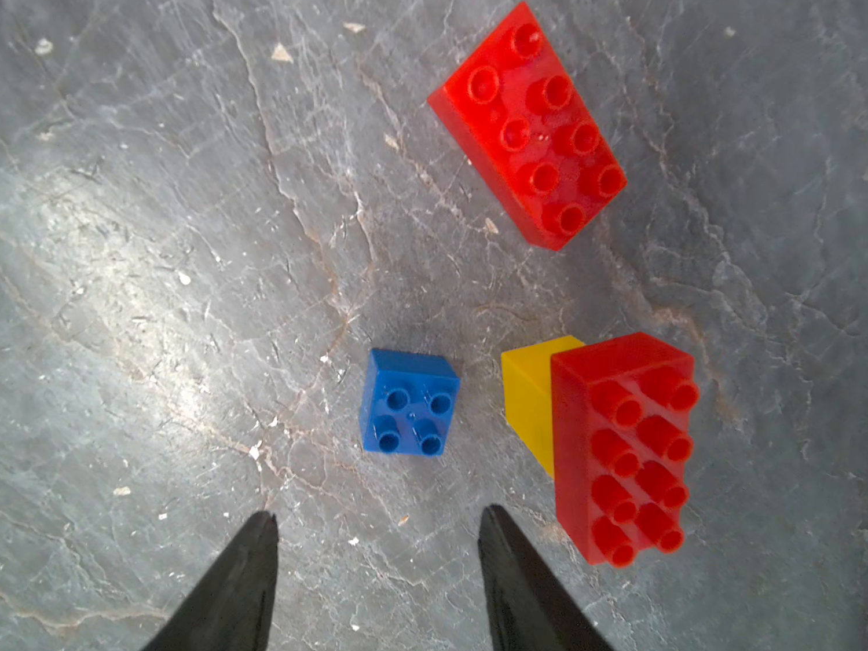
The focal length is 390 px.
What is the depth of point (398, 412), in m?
0.138
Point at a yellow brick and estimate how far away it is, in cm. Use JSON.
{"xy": [526, 364], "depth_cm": 15.0}
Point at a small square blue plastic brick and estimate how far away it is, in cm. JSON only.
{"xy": [410, 390], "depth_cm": 14.1}
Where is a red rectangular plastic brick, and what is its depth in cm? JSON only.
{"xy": [511, 108], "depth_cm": 11.7}
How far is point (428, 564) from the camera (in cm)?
19.4
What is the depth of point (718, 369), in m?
0.184
